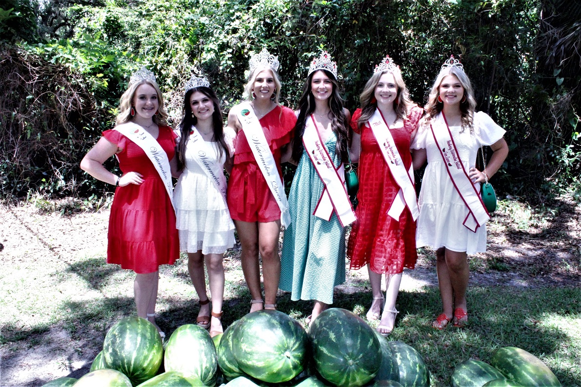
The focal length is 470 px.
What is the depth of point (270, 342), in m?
1.484
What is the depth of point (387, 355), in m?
1.588
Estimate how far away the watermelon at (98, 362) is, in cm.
162.9
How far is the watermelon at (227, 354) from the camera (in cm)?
157.6
